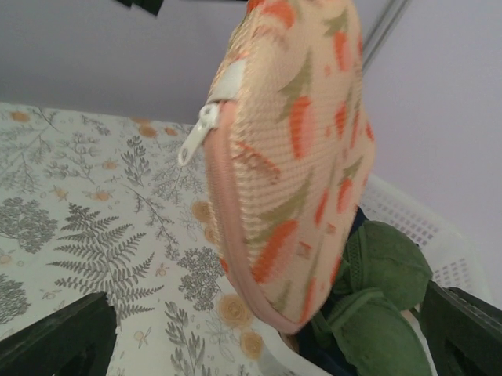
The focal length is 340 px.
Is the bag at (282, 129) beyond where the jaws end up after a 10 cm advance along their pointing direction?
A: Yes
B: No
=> B
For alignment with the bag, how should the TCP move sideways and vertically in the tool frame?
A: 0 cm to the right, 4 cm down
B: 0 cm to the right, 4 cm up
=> B
